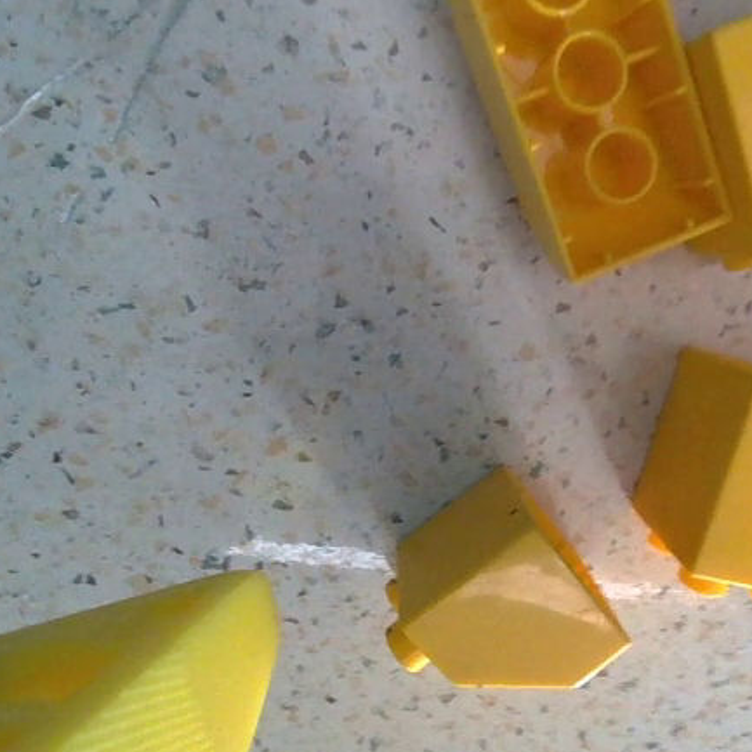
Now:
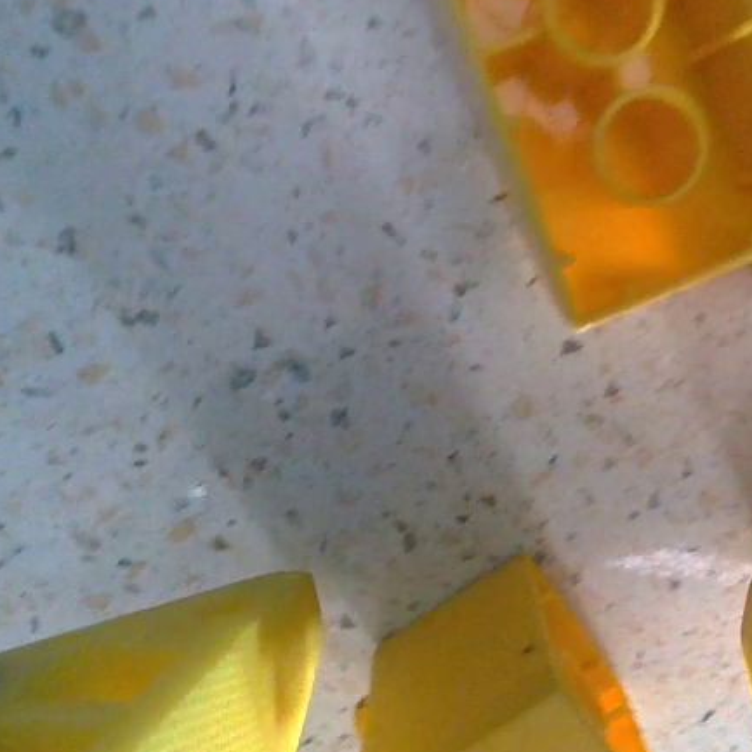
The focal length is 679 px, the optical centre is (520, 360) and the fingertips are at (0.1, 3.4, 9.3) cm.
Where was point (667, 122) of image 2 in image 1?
[630, 150]
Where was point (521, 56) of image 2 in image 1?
[533, 104]
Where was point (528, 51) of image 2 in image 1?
[539, 101]
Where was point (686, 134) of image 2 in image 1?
[643, 157]
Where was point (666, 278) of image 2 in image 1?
[631, 249]
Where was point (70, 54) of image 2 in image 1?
[213, 96]
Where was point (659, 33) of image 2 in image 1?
[625, 92]
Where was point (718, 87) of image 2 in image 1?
[663, 127]
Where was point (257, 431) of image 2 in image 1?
[335, 370]
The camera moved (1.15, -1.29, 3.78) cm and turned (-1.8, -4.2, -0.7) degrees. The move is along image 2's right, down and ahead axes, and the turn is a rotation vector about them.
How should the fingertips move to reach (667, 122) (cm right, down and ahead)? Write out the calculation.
Same point in image 1: (630, 150)
Lens distortion: small
With the camera's turn undone = (630, 150) rotated by (1.8, 4.2, 0.7) degrees = (686, 125)
Parallax in x = 686 − 667 = 19 px
Pixels from centre = 686 − 520 = 166 px
Depth = (focal length × move right − pixels from centre × move ahead) ÷ parallax = (679 × 1.15 − 166 × 3.78) ÷ 19 = (780.85 − 627.48) ÷ 19 = 153.37 ÷ 19 = 8.1 cm
Right of the camera = (x − centre x) × depth ÷ focal length = (667 − 520) × 8.1 ÷ 679 = 1.8 cm
Down from the camera = (y − centre y) × depth ÷ focal length = (122 − 360) × 8.1 ÷ 679 = -2.8 cm
Offset = (right, down, depth) − fingertips = (1.8, -2.8, 8.1) − (0.1, 3.4, 9.3) = (1.7, -6.2, -1.2) cm
If I closed now, would that point be between the fingertips? no
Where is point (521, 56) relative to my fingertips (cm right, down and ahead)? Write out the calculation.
Same point in image 1: (533, 104)
Lens distortion: small
With the camera's turn undone = (533, 104) rotated by (1.8, 4.2, 0.7) degrees = (587, 79)
Parallax in x = 587 − 521 = 66 px
Pixels from centre = 587 − 520 = 67 px
Depth = (focal length × move right − pixels from centre × move ahead) ÷ parallax = (679 × 1.15 − 67 × 3.78) ÷ 66 = (780.85 − 253.26) ÷ 66 = 527.59 ÷ 66 = 8.0 cm
Right of the camera = (x − centre x) × depth ÷ focal length = (521 − 520) × 8.0 ÷ 679 = 0.0 cm
Down from the camera = (y − centre y) × depth ÷ focal length = (56 − 360) × 8.0 ÷ 679 = -3.6 cm
Offset = (right, down, depth) − fingertips = (0.0, -3.6, 8.0) − (0.1, 3.4, 9.3) = (-0.1, -7.0, -1.3) cm
If I closed now, would that point be between the fingertips? no
